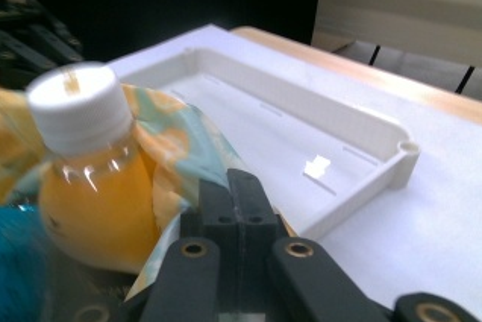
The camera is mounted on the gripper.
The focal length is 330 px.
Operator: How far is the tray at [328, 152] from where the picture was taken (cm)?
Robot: Depth: 30.9cm.
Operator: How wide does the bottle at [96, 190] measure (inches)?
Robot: Approximately 1.1in.
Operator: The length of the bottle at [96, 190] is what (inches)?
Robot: Best guess, 2.3in.
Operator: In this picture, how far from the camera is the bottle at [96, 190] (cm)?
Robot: Estimated at 9.0cm.
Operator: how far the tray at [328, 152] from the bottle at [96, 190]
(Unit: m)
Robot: 0.268m or so.
